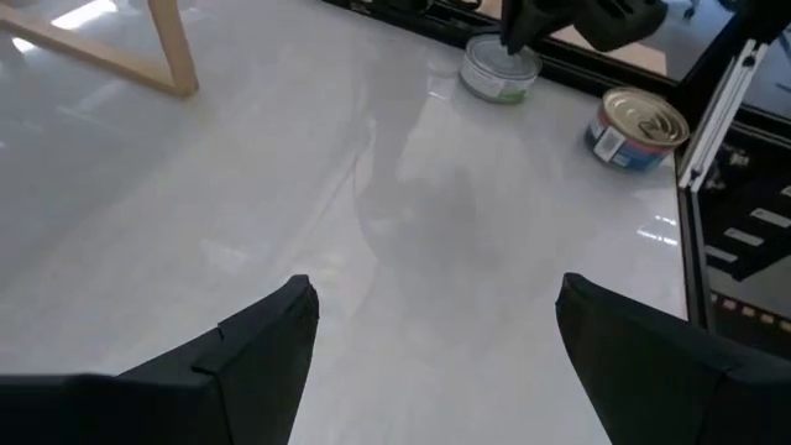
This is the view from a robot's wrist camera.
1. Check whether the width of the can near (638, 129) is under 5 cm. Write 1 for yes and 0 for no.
0
